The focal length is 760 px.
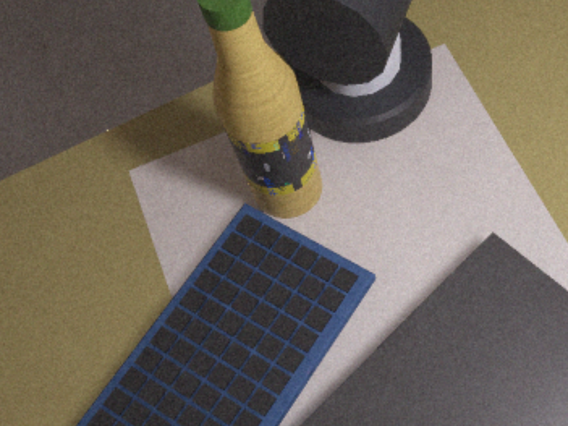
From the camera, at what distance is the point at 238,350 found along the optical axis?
0.580 metres

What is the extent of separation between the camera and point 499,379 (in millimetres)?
525

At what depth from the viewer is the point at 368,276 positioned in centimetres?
59.2

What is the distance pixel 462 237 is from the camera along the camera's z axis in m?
0.609

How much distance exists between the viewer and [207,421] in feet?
1.830

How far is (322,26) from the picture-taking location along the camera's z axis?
1.830 ft

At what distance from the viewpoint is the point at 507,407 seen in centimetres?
51.4
